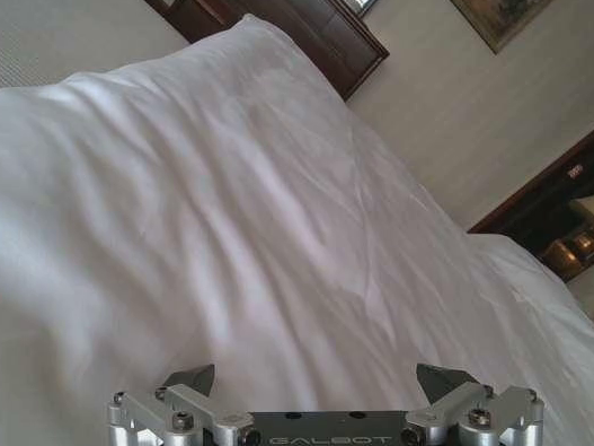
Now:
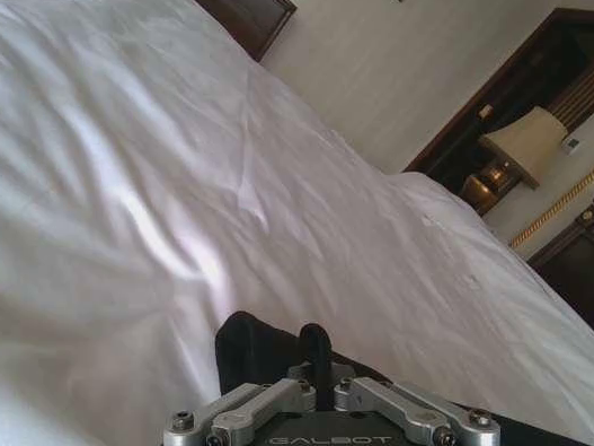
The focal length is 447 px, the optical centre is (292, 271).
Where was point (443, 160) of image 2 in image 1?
[523, 217]
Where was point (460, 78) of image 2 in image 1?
[550, 135]
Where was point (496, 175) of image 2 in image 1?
[585, 243]
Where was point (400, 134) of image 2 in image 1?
[479, 186]
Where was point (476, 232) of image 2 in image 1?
[570, 313]
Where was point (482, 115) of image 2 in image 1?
[572, 175]
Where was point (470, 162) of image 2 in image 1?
[554, 224]
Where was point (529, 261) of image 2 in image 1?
out of view
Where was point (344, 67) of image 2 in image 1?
[428, 113]
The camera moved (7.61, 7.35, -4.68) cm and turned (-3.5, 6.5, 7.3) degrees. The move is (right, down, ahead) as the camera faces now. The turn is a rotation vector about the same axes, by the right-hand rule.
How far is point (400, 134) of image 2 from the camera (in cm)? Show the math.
In image 1: (479, 186)
Lens distortion: small
Without the rotation = (479, 186) rotated by (3.5, -6.5, -7.3) degrees = (411, 142)
Disparity in x = 411 - 400 = 11 px
Pixels from centre = 411 - 292 = 119 px
Depth = (focal length * move right - pixels from centre * move ahead) / disparity = (447 * 7.61 - 119 * (-4.68)) / 11 = (3401.67 - (-556.92)) / 11 = 3958.59 / 11 = 359.9 cm
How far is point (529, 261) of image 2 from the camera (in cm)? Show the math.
In image 1: out of view, so can't triangulate
Depth ≈ 227.5 cm
